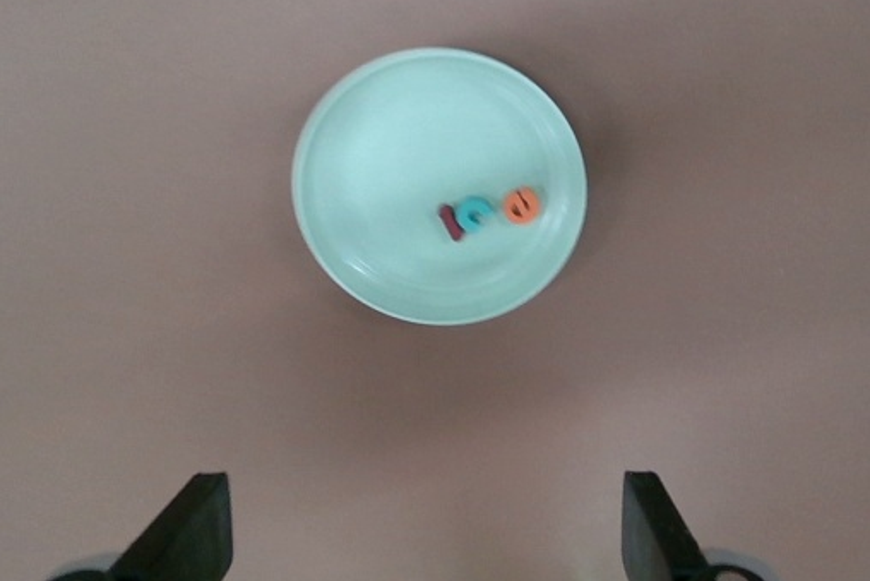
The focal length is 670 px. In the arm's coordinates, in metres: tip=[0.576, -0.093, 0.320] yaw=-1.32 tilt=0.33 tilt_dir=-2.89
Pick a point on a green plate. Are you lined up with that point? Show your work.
Green plate: pixel (425, 129)
Going straight down, the gripper lands at: (454, 135)
Gap right in the image ~ -0.019 m
Gap up in the image ~ 0.005 m
Image right, in the arm's axes = (cos(yaw), sin(yaw)) = (cos(-1.32), sin(-1.32)) = (0.248, -0.969)
Image up, in the arm's axes = (-sin(yaw), cos(yaw)) = (0.969, 0.248)
Move = gap right * image right + gap up * image up = -0.019 * (0.248, -0.969) + 0.005 * (0.969, 0.248) = (0.000, 0.020) m
Target = tip + move = (0.576, -0.093) + (0.000, 0.020) = (0.576, -0.073) m
Distance to move = sqrt(0.000**2 + 0.020**2) = 0.02000 m
Lined up (within 0.02 m)? 0.02000 >= 0.02, so no
